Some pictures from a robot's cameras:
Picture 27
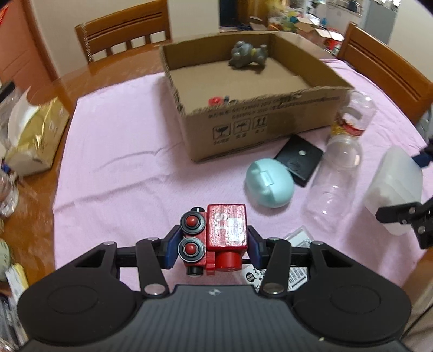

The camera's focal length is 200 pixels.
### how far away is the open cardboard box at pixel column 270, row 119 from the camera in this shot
22.1 centimetres.

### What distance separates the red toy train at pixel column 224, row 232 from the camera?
13.2 centimetres.

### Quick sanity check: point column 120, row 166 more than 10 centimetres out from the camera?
Yes.

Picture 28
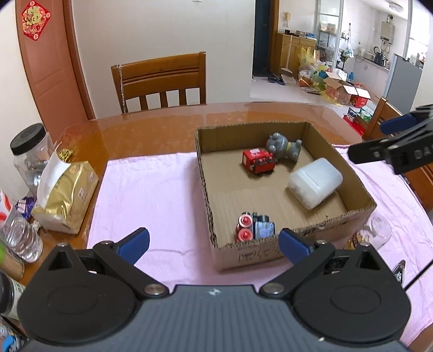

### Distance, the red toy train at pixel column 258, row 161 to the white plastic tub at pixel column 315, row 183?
10.7 centimetres.

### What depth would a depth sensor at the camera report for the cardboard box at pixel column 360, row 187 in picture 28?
26.3 centimetres.

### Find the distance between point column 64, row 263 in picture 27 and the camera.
17.6 centimetres.

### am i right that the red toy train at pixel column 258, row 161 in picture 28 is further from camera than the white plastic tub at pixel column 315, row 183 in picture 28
Yes.

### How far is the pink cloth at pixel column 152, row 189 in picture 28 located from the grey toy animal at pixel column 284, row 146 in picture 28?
26.0 centimetres.

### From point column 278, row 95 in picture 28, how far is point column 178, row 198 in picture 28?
279.5 centimetres.

